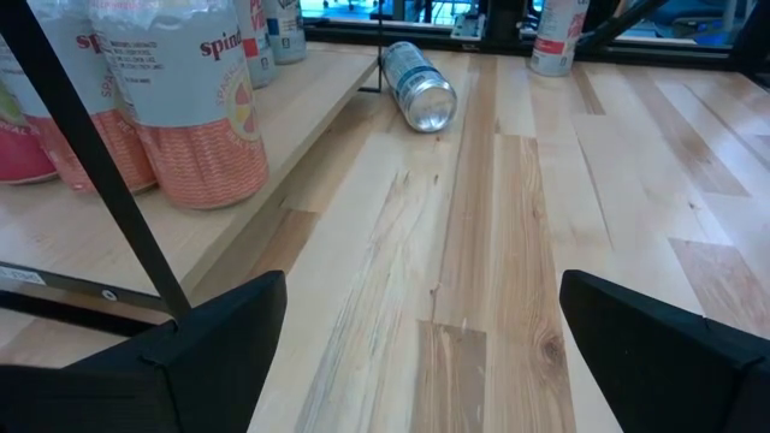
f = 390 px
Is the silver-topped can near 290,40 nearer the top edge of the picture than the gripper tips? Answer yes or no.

yes

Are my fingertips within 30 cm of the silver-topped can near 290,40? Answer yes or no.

no

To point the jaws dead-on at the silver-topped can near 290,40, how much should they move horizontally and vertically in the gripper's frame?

left: 12.5 cm, up: 10.0 cm

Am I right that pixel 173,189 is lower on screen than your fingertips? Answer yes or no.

no

